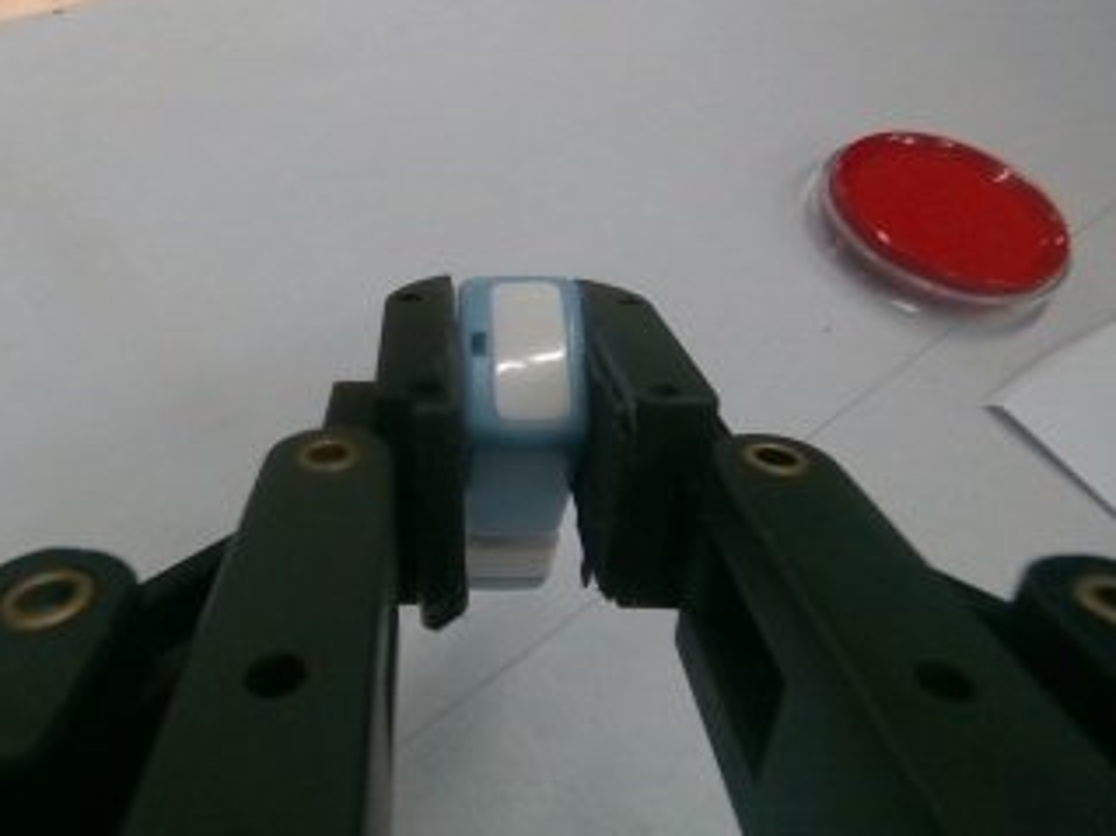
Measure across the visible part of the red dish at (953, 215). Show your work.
True size: about 7.7 cm
Opposite edges: (826, 168), (1062, 273)
Size in the image = sqrt((1062 - 826)^2 + (273 - 168)^2) = 258 px
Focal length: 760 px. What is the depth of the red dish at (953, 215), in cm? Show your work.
Depth = focal length * true size / size in the image = 760 * 7.7 / 258 = 22.7 cm
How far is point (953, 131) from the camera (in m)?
0.295
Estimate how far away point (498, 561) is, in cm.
12.1
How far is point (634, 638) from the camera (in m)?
0.167
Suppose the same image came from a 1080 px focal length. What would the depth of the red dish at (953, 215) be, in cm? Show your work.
Depth = focal length * true size / size in the image = 1080 * 7.7 / 258 = 32.2 cm
